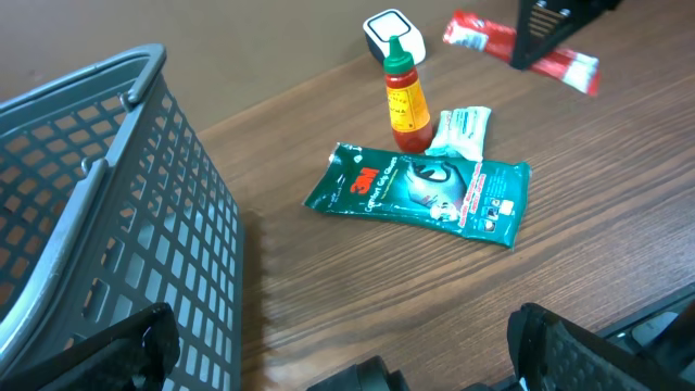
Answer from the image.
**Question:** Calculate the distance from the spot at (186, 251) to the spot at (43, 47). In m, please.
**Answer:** 0.620

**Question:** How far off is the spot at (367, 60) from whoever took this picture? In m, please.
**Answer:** 0.826

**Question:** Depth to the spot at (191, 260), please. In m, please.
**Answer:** 0.349

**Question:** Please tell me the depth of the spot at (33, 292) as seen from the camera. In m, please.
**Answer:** 0.176

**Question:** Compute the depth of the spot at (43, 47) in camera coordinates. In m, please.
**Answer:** 0.657

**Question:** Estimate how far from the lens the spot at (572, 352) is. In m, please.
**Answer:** 0.072

